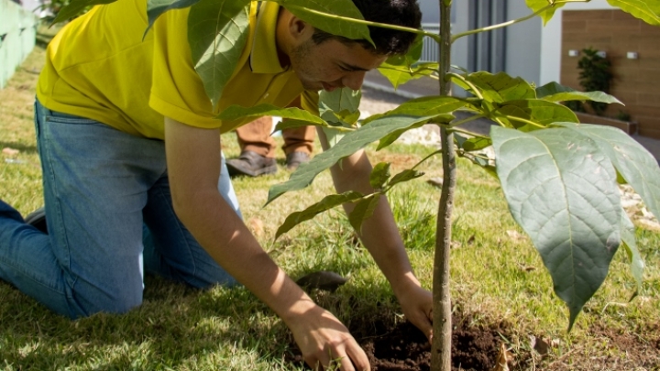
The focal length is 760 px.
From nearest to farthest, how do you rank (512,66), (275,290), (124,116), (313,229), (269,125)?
1. (275,290)
2. (124,116)
3. (313,229)
4. (269,125)
5. (512,66)

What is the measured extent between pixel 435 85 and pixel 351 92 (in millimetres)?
10067

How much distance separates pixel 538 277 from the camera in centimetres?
276

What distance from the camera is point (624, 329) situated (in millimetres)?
2379

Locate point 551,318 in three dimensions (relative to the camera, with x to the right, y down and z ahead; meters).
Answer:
(0.70, 0.42, 2.38)

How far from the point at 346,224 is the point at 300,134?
2.24 meters

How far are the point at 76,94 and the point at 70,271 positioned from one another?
2.06ft

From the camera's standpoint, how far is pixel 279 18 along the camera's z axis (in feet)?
6.72

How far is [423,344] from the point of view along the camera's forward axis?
2.31 metres

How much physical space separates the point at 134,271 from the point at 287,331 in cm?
74

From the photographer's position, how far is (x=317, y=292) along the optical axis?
2.63 metres

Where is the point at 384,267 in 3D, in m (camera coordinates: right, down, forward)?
(0.18, 0.26, 2.45)

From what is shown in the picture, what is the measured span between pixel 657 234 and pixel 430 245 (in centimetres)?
116

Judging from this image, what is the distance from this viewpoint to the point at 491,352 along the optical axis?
7.40 feet

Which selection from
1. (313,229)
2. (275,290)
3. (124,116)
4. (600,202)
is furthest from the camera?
(313,229)

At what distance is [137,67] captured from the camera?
7.99 ft

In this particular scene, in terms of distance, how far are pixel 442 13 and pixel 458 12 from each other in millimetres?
9158

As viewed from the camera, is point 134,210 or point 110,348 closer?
point 110,348

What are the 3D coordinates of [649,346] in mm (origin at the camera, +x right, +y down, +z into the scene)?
(972, 491, 2303)

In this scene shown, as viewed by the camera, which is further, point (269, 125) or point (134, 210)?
point (269, 125)

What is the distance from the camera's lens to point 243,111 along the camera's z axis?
4.97ft

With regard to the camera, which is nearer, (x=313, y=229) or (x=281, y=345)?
(x=281, y=345)

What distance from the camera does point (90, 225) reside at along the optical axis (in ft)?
8.83
